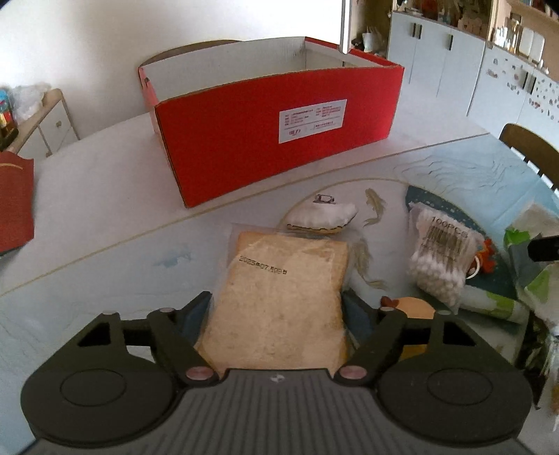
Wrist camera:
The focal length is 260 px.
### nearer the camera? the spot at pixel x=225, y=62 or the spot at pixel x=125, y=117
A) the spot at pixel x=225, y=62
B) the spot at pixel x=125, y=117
A

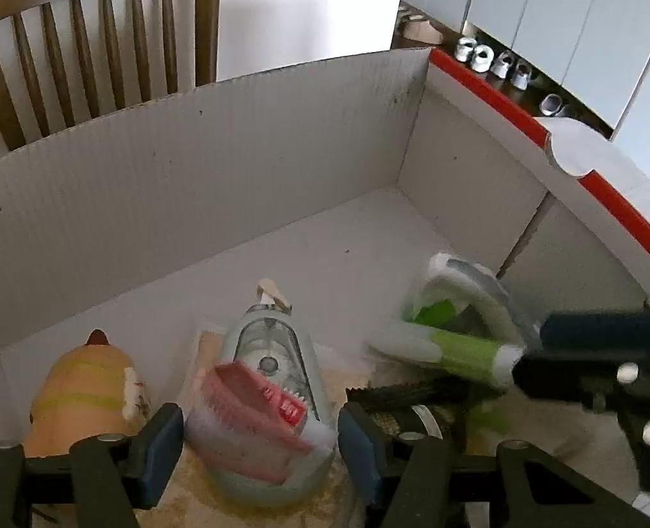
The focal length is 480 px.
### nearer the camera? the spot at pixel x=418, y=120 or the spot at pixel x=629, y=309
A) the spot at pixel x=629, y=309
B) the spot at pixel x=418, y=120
A

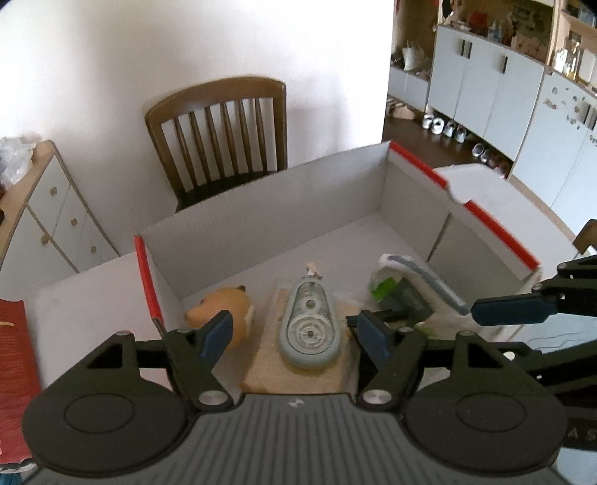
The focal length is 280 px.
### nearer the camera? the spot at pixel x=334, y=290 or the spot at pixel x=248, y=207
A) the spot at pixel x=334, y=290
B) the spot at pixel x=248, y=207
B

